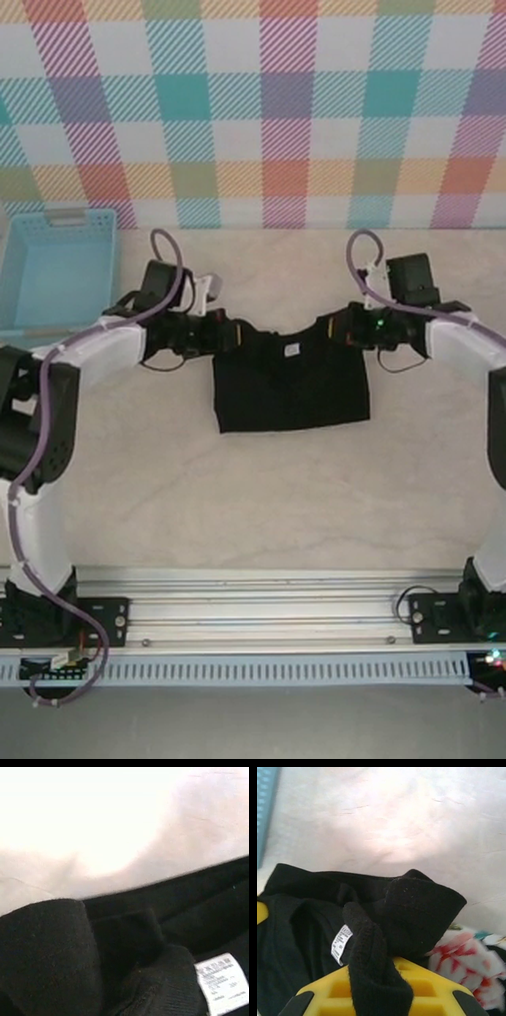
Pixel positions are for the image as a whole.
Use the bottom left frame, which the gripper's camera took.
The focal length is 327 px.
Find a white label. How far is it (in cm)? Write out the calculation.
Location: (224, 984)
Opposite edges: (214, 957), (232, 1010)
Apparent span = sqrt((232 - 214)^2 + (1010 - 957)^2) = 56 px
True span: about 2.8 cm
Depth = focal length * true span / apparent span = 327 * 2.8 / 56 = 16.3 cm
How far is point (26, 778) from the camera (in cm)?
17.1
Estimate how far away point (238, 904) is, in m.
0.189
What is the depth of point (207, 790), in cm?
27.6
